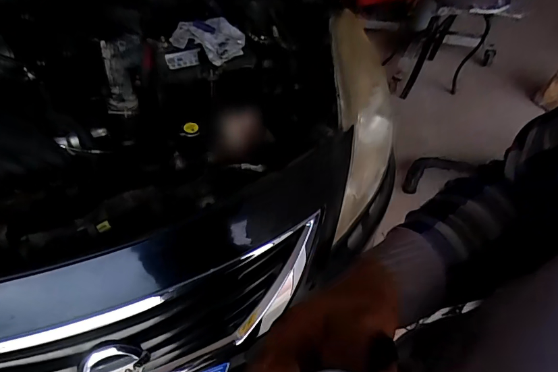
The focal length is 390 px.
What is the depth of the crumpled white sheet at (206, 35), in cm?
92.6
